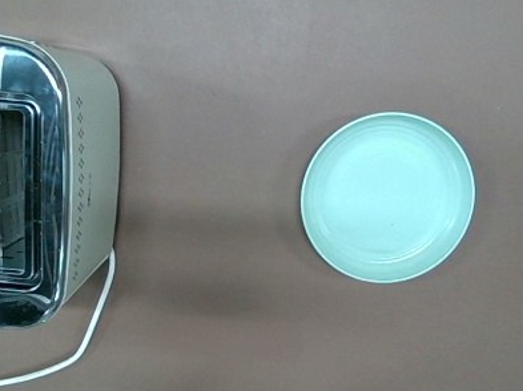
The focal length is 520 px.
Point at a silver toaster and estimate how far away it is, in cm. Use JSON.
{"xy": [35, 108], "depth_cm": 41.1}
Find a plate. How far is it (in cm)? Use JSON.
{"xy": [387, 194], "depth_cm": 60.5}
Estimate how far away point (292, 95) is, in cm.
58.5
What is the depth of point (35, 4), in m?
0.563
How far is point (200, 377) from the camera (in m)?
0.665
